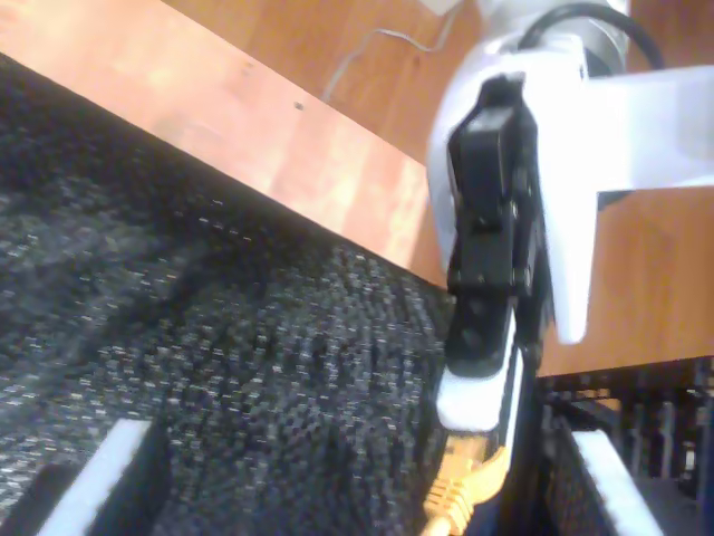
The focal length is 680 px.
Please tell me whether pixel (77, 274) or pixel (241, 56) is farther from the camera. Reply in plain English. Looks like pixel (241, 56).
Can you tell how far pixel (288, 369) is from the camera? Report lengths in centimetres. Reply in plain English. Maybe 54.6 centimeters.
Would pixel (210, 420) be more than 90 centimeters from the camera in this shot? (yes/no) No.
